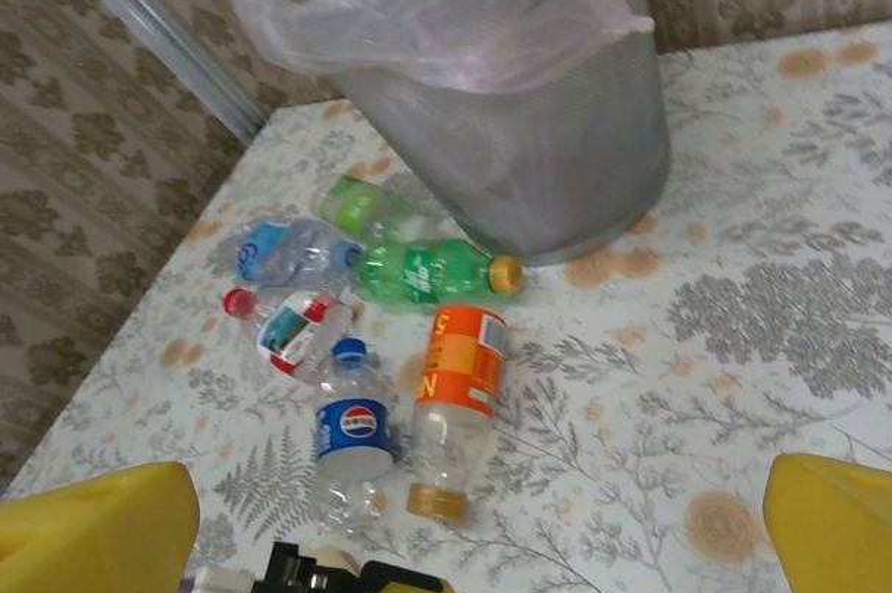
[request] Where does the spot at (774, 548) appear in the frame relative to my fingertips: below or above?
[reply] below
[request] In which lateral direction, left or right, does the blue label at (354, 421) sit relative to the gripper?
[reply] left
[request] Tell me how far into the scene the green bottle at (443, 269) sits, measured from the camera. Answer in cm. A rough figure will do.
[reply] 48 centimeters
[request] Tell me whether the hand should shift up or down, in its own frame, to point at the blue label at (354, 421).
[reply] down
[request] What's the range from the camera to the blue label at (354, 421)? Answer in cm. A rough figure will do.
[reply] 43 centimeters
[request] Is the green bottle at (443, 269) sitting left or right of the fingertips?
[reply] left
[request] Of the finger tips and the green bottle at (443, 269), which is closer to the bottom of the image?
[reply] the finger tips
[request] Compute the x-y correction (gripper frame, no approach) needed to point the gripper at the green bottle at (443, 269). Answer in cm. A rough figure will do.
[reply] left 2 centimeters and down 13 centimeters
